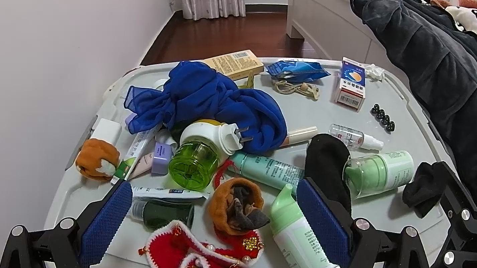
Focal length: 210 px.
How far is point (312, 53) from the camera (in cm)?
115.9
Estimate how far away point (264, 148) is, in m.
0.218
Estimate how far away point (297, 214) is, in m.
0.151
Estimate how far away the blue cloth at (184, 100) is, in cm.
23.9
